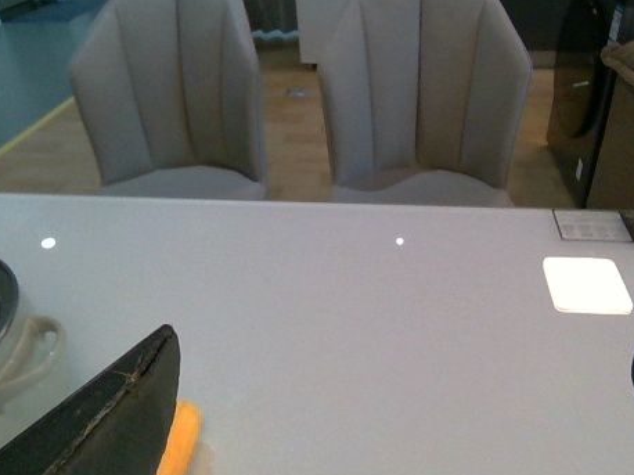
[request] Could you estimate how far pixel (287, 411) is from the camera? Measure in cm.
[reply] 51.3 cm, roughly.
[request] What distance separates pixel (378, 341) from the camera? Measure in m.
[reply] I'd estimate 0.587 m.
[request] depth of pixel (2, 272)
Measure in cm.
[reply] Looks like 45.8 cm.
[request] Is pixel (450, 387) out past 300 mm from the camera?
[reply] Yes
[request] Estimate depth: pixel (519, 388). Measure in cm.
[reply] The depth is 52.1 cm.
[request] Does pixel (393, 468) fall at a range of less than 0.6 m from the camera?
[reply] Yes
